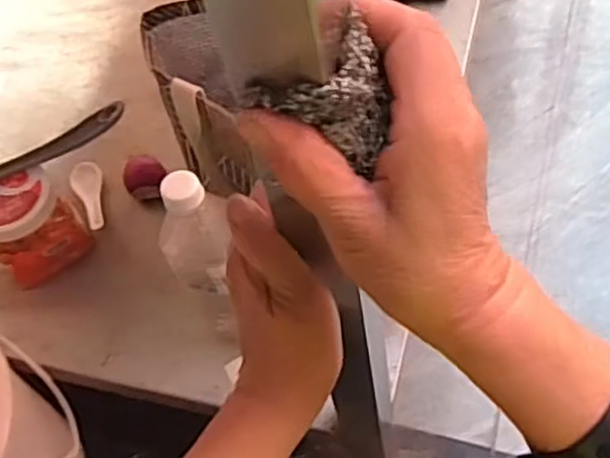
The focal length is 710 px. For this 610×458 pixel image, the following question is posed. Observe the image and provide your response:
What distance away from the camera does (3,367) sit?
2.060 ft

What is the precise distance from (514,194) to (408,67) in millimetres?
786

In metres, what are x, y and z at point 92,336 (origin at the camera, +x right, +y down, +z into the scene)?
(-0.221, 0.113, 0.748)

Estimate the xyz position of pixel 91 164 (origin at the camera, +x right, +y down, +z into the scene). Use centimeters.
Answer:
(-25.2, -7.6, 84.7)

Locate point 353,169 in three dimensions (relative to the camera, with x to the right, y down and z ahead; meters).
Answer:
(0.018, -0.023, 0.266)

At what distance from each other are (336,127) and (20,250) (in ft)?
1.892

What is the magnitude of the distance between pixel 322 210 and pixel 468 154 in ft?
0.189

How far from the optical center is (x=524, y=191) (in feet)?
3.254

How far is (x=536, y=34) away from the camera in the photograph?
1.162 m

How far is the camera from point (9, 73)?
3.111 feet

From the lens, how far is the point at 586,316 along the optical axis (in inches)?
35.19

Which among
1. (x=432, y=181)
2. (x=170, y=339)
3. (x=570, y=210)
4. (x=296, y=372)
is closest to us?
(x=432, y=181)

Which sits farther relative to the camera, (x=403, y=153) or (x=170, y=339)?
(x=170, y=339)

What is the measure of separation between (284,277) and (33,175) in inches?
19.39

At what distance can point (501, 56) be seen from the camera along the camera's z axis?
1146mm

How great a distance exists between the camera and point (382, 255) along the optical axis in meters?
0.266

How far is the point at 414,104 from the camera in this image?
0.250 meters

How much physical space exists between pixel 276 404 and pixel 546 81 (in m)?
0.919

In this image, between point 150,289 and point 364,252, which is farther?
point 150,289

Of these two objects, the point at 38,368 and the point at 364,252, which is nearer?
the point at 364,252

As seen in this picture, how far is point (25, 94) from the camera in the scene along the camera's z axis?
92.4 centimetres

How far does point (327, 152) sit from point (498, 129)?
861 millimetres

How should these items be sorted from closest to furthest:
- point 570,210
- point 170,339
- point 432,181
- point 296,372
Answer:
point 432,181, point 296,372, point 170,339, point 570,210
